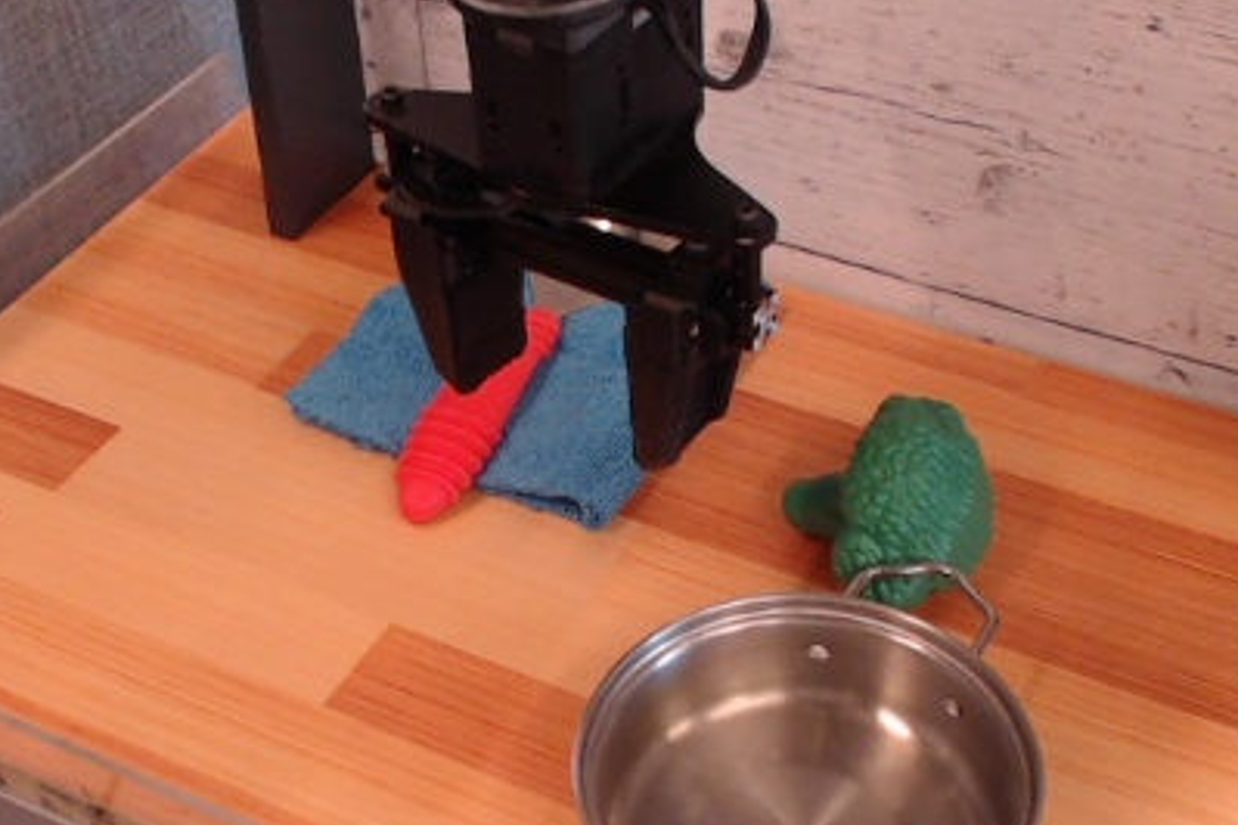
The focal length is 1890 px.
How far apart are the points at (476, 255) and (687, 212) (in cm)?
6.8
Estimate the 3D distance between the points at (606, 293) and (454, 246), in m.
0.039
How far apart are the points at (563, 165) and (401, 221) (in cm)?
5.2
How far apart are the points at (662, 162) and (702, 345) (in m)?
0.039
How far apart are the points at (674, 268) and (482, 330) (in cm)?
7.1
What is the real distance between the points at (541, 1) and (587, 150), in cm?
3.4
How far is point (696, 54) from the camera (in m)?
0.395
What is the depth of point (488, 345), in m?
0.445
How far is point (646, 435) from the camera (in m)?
0.411
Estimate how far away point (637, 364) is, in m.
0.397
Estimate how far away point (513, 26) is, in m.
0.351
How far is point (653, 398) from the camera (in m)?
0.401
